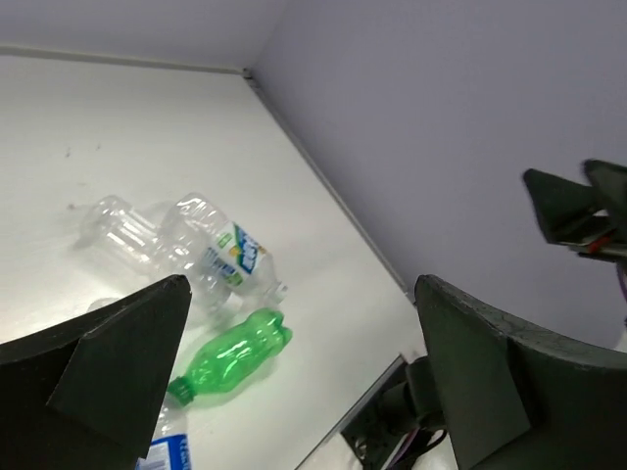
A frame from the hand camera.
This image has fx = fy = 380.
Input: The green plastic bottle — how wide is it in reality, in inches? A rough figure will do.
Output: around 2in
Input: How long is the green plastic bottle, as best you can tell, in inches? A rough figure will do.
Output: around 6in
Input: Please report the distance between the lens and the blue-and-white label seen at 168,454. [inches] A rough figure will do.
Output: around 13in
